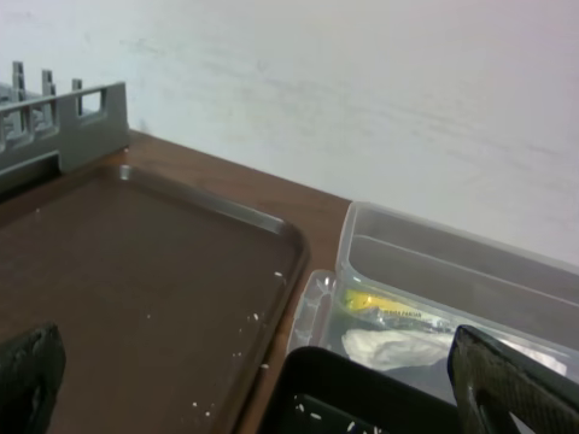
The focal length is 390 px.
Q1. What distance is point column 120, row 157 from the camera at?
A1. I'd estimate 55.3 cm.

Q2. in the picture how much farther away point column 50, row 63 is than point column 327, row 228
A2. by 12.6 cm

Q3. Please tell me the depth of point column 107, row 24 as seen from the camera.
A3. 59.7 cm from the camera.

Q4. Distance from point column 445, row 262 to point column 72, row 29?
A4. About 66.1 cm, straight-line.

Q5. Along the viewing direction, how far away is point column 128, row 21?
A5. Looks like 58.7 cm.

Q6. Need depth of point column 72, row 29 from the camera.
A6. Looks like 61.4 cm.

